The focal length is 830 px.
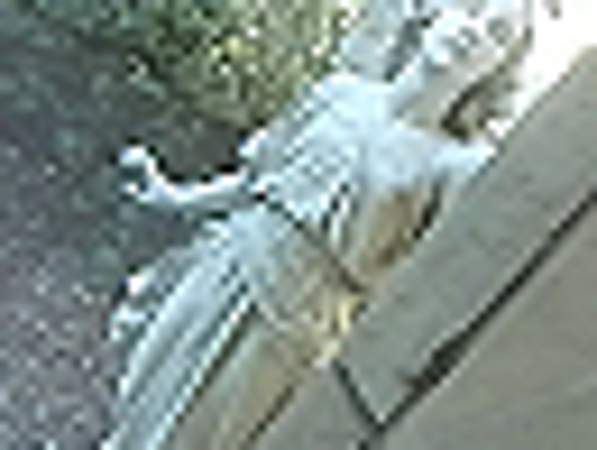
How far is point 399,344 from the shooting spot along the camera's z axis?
1.979 feet

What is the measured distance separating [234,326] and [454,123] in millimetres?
365

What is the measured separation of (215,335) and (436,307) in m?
0.525

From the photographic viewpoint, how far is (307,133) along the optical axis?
1.078m

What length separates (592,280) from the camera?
513 mm

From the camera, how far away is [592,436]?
19.20 inches

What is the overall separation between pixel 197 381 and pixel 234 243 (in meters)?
0.193

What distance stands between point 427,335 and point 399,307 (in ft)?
0.115

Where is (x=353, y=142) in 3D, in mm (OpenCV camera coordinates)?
(63, -100, 1049)

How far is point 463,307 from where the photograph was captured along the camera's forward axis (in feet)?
1.869

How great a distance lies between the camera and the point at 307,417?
660 millimetres

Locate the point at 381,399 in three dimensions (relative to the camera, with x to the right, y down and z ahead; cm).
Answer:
(5.8, 12.6, 60.4)

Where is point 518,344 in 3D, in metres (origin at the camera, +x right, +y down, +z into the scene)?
(0.133, 0.075, 0.534)

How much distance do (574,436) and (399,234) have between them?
1.805 feet

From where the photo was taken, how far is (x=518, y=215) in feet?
1.838

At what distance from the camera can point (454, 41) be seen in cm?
102.4

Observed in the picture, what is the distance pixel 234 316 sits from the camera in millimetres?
1055

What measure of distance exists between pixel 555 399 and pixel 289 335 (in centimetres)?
58.7
